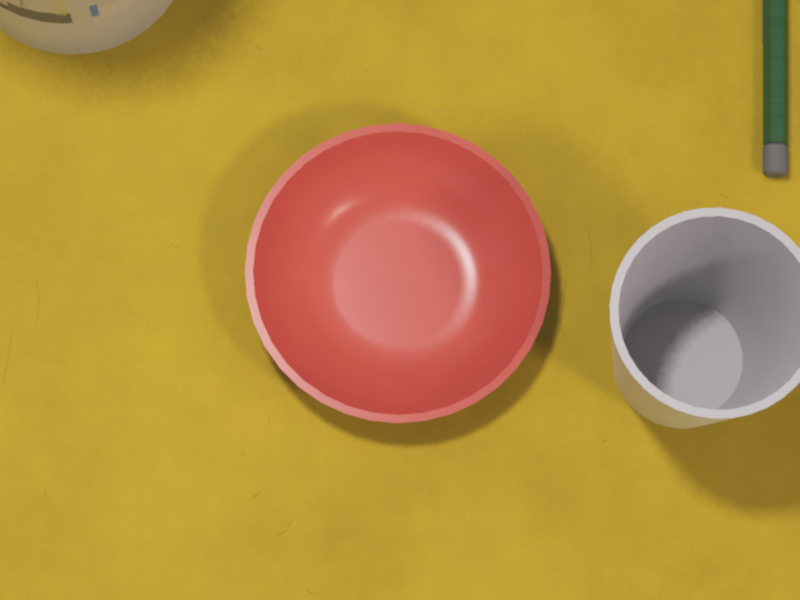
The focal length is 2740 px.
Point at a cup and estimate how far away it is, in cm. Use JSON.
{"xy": [706, 318], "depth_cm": 102.5}
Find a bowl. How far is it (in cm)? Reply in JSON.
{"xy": [397, 273], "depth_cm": 102.5}
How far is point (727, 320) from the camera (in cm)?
102.5
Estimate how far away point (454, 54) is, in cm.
104.6
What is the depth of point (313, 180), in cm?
101.7
